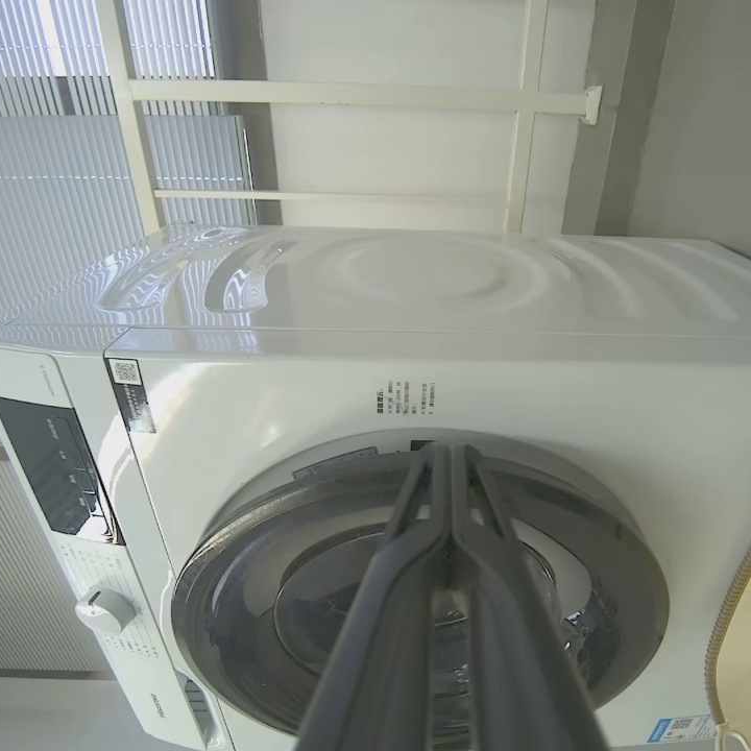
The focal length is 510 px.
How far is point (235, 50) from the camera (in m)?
1.006
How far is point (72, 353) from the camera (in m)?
0.369
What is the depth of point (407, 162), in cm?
112.5
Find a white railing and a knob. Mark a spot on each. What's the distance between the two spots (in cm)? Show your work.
White railing: at (530, 102), depth ≈ 103.5 cm
Knob: at (103, 608), depth ≈ 47.9 cm
Gap in the image plane ≈ 93.1 cm
Depth gap = 103.5 − 47.9 = 55.6 cm
Total distance = √(gap in the image plane² + depth gap²) = √(93.1² + 55.6²) = 108.4 cm
